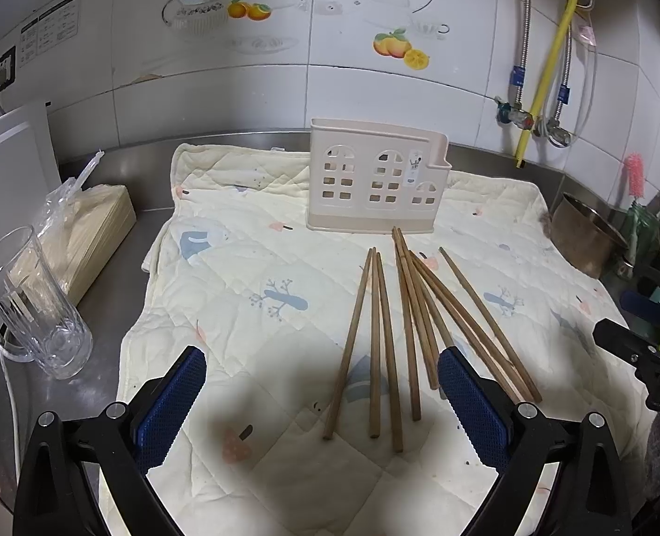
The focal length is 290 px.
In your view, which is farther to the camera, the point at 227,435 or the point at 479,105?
the point at 479,105

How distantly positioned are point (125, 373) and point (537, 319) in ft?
1.46

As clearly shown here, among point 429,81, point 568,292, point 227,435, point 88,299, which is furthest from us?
point 429,81

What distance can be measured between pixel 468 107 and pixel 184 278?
53.7 cm

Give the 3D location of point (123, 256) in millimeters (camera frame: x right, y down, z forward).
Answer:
(-290, -17, 330)

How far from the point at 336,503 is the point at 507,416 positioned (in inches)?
5.73

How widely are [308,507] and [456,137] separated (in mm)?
575

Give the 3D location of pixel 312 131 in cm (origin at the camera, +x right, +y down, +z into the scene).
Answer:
(-1.9, -15.9, 31.0)

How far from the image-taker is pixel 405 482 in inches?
6.09

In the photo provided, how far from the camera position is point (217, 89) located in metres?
0.36

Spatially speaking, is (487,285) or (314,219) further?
(314,219)

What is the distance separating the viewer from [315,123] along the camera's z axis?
0.35 m

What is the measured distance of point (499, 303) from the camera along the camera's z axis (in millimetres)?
304

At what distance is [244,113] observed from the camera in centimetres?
39.0

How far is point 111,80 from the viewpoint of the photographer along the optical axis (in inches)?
11.40

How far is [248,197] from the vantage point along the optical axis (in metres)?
0.42

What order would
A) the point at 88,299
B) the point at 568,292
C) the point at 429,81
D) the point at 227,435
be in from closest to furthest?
1. the point at 227,435
2. the point at 88,299
3. the point at 568,292
4. the point at 429,81

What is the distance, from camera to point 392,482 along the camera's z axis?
0.15 m

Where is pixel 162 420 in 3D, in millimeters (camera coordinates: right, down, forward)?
(-50, 46, 66)

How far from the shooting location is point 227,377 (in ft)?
0.69

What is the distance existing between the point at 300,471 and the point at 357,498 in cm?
4.4

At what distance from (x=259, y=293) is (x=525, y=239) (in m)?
0.46

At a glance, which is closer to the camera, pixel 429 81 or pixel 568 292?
pixel 568 292
